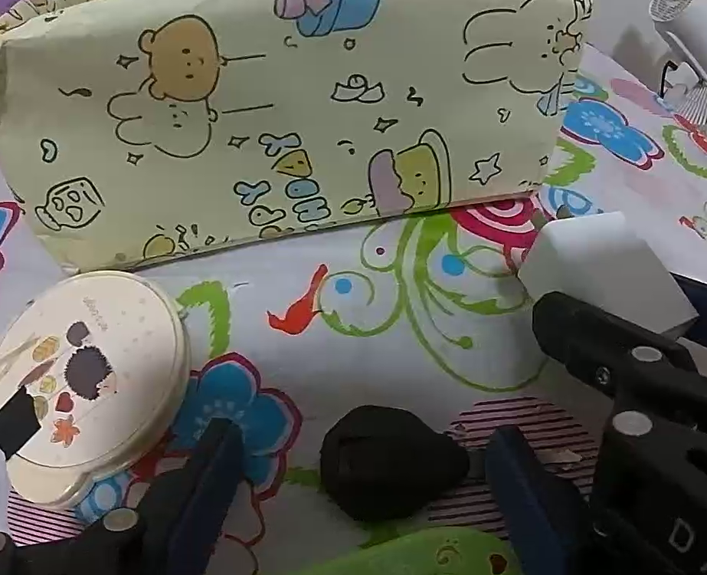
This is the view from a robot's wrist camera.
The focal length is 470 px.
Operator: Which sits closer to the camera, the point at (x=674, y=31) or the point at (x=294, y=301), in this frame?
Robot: the point at (x=294, y=301)
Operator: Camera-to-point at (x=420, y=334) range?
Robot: approximately 14.9 cm
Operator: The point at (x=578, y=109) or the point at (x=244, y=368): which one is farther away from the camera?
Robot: the point at (x=578, y=109)
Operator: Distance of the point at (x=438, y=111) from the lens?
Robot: approximately 14.2 cm
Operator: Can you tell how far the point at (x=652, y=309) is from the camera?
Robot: approximately 11.4 cm
